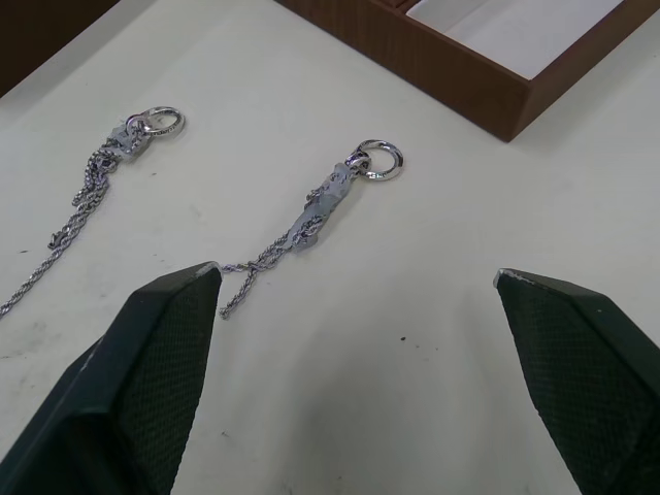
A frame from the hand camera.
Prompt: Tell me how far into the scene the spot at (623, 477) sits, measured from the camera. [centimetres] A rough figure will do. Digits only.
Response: 6

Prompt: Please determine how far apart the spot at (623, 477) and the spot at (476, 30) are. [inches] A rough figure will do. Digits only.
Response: 7

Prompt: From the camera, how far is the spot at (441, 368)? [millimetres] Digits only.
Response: 118

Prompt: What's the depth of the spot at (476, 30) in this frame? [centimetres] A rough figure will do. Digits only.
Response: 19

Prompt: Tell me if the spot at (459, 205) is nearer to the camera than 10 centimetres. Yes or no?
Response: No.

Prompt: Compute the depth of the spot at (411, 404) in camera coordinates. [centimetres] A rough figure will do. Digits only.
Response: 11

